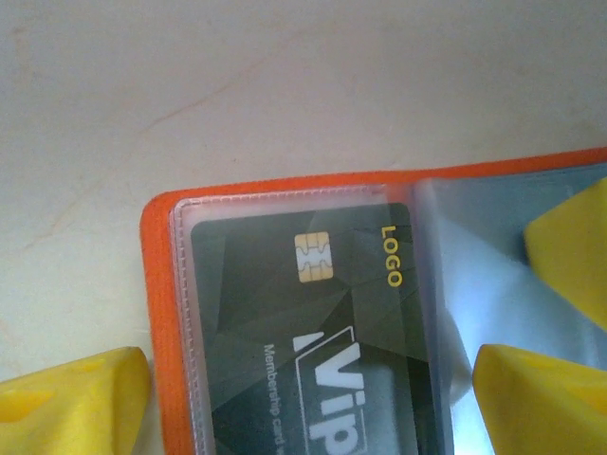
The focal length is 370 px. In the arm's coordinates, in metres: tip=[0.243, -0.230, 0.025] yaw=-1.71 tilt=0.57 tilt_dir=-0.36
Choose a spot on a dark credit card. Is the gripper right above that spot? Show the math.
Dark credit card: pixel (317, 357)
Going straight down, the gripper lands at: (310, 365)
Offset right in the image ≈ 0.000 m
Offset up in the image ≈ 0.004 m
Image right, in the arm's axes = (cos(yaw), sin(yaw)) = (cos(-1.71), sin(-1.71)) = (-0.139, -0.990)
Image up, in the arm's axes = (-sin(yaw), cos(yaw)) = (0.990, -0.139)
Move = offset right · image right + offset up · image up = 0.000 · (-0.139, -0.990) + 0.004 · (0.990, -0.139) = (0.004, -0.001) m
New position = tip + move = (0.243, -0.230) + (0.004, -0.001) = (0.247, -0.231) m
Length of the move = √(0.004² + (-0.001)²) = 0.004 m
Lined up (within 0.02 m)? 0.004 < 0.02, so yes
